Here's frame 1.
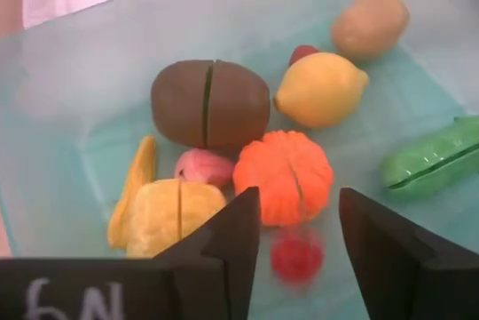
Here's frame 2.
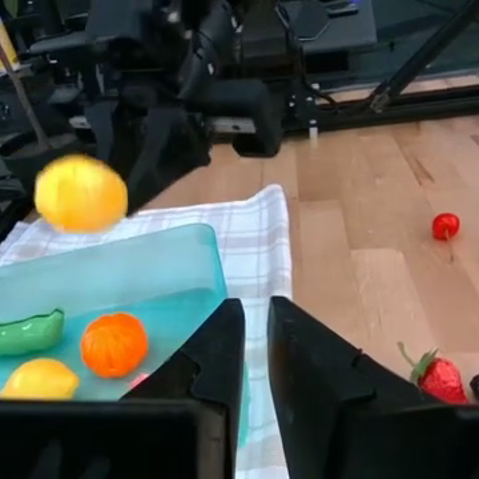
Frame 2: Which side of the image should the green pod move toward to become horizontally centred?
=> right
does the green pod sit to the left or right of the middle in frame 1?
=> right
